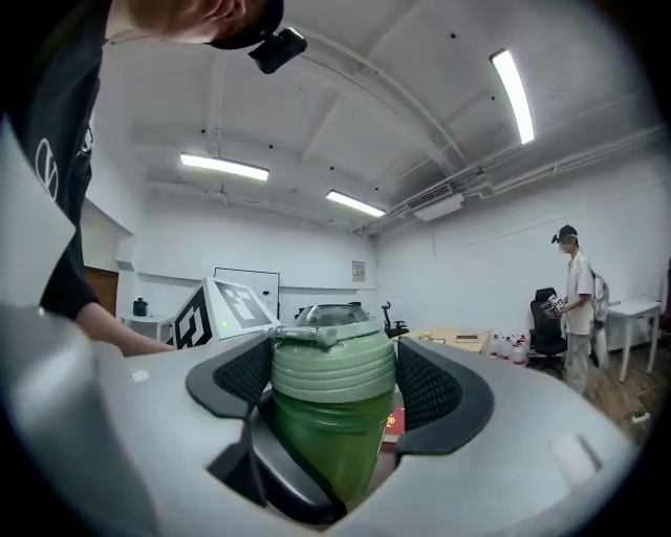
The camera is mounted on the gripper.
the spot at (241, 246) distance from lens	3.01 m
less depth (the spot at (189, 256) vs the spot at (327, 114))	the spot at (327, 114)
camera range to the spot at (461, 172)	1.79 m
